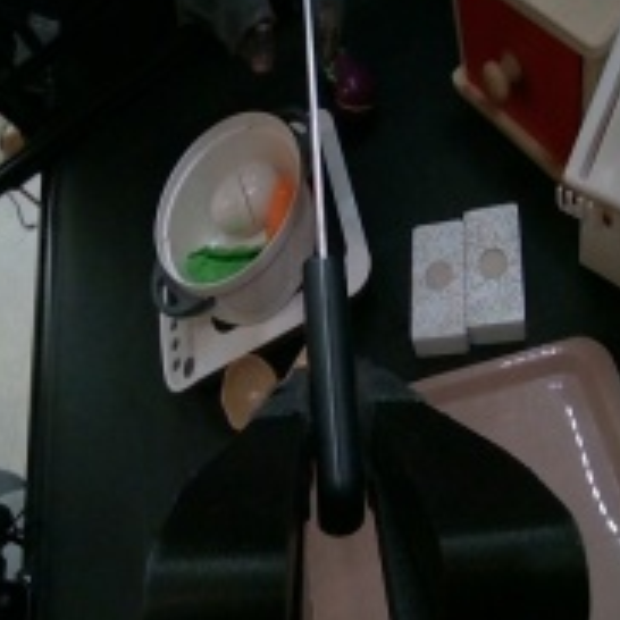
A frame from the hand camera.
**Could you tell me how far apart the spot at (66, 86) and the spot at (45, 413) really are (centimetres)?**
I get 40 centimetres.

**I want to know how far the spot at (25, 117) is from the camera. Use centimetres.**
Roughly 79 centimetres from the viewpoint.

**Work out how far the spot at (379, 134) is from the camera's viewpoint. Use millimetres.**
I'd say 501 millimetres.

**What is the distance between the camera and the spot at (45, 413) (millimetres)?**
I'd estimate 510 millimetres.

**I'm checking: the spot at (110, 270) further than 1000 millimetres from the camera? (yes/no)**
no

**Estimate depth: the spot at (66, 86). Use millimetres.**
About 748 millimetres.

